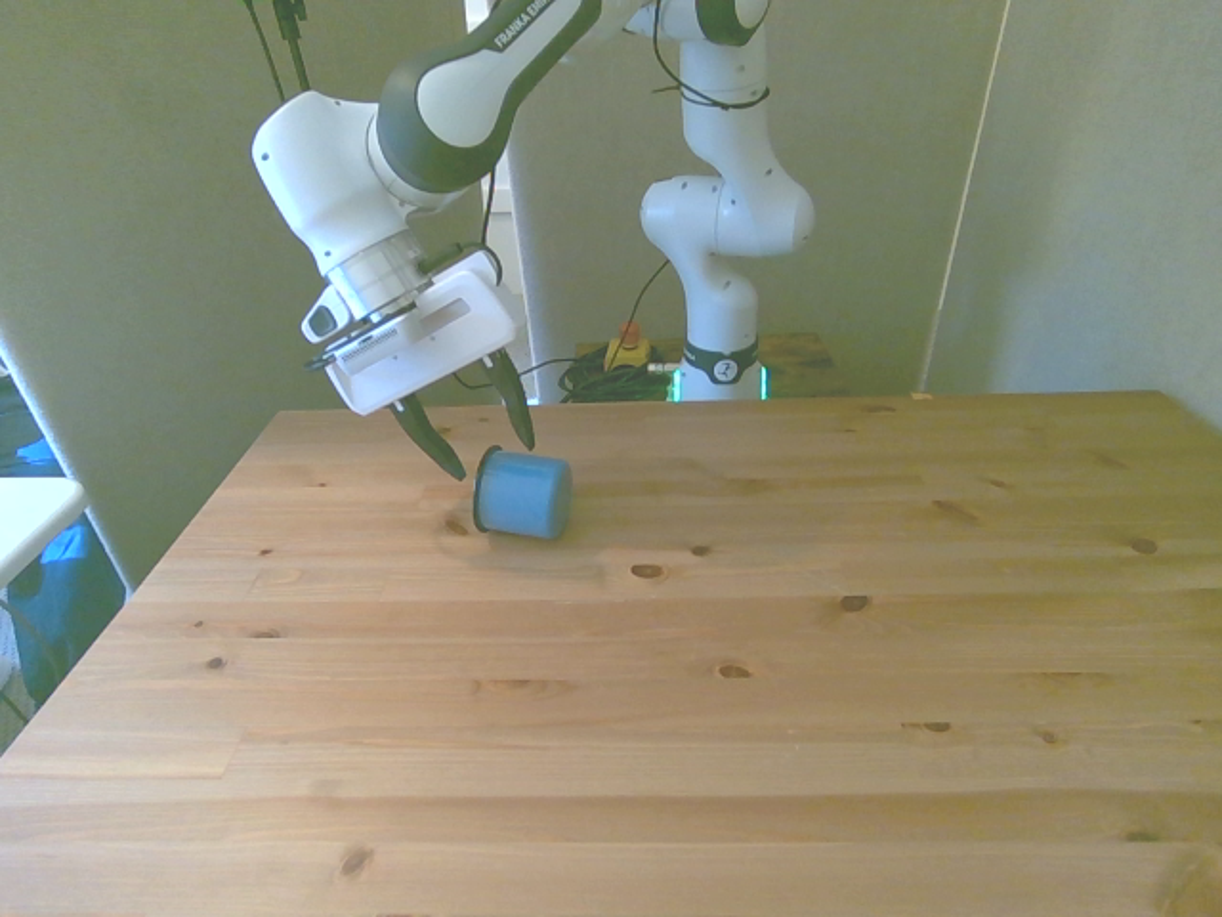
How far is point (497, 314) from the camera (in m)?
0.644
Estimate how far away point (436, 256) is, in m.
0.649
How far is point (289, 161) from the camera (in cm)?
60.1
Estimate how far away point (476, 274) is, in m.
0.637
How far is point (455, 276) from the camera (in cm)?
63.8
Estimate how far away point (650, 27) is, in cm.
85.0
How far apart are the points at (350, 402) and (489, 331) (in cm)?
16.8
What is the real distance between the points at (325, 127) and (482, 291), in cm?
17.8
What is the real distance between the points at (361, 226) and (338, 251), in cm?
2.8
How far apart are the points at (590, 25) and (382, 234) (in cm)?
26.6
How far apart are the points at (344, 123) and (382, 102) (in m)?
0.085
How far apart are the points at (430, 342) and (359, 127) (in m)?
0.189
